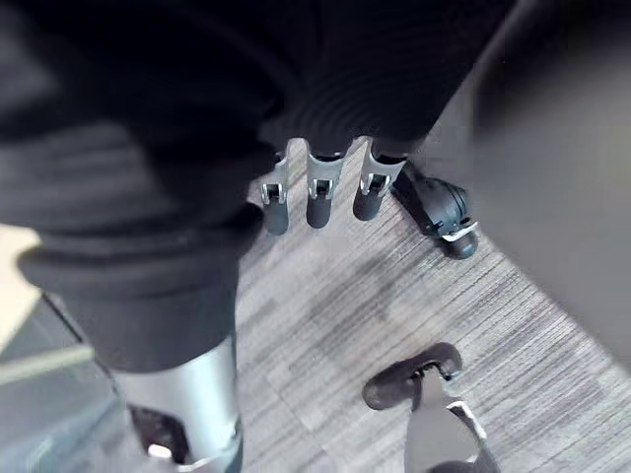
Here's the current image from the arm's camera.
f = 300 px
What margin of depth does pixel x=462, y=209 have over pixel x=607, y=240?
About 0.365 m.
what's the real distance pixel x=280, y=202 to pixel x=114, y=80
The distance is about 0.119 m.
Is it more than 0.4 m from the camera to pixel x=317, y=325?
Yes
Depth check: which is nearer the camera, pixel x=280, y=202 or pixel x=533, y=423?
Pixel x=280, y=202, it seems.
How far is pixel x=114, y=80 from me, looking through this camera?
Estimated at 0.035 m.
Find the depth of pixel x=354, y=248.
0.561 m, roughly.
